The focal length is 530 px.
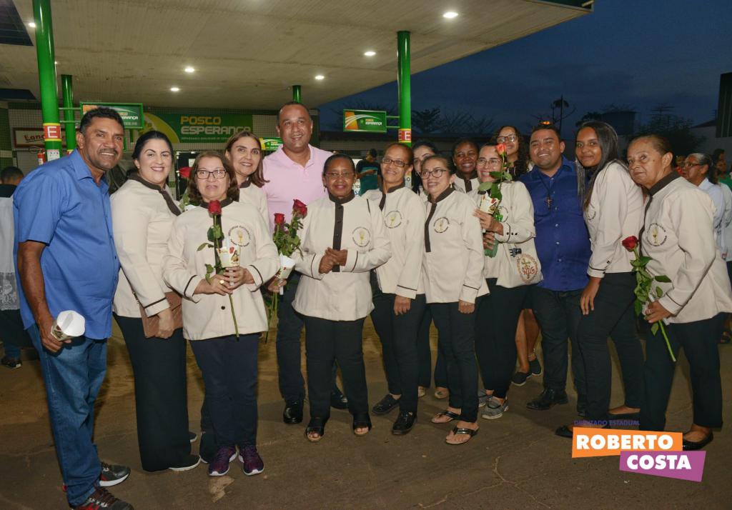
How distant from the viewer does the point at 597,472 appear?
321 centimetres

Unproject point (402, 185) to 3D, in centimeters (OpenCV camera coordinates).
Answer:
(27, -52, 391)

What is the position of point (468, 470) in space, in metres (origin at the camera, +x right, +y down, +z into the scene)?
(0.64, 1.34, 3.29)

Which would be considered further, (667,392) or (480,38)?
(480,38)

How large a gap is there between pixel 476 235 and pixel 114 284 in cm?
228

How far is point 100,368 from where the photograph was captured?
3.06 m

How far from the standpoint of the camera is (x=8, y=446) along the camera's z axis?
3.71 meters

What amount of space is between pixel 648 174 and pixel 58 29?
10.2m

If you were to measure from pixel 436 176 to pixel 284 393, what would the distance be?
204cm

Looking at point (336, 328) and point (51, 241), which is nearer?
point (51, 241)

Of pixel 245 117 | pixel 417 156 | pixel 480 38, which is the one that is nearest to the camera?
pixel 417 156

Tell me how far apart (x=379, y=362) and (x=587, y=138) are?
2.95 m

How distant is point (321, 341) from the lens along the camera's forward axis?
3.63 m

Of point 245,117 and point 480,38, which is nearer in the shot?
point 480,38

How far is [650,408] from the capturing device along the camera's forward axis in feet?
11.1

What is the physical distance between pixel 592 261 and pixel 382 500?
6.56 feet

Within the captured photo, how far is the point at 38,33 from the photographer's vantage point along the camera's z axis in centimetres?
749

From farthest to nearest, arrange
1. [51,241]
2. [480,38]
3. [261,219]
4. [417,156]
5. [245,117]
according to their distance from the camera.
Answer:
[245,117] → [480,38] → [417,156] → [261,219] → [51,241]

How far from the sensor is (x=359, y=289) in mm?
3584

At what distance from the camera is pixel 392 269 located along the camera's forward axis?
3791mm

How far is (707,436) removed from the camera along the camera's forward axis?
11.3 ft

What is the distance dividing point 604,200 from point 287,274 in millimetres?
2096

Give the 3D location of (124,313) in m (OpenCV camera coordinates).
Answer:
(-1.39, 0.34, 3.05)
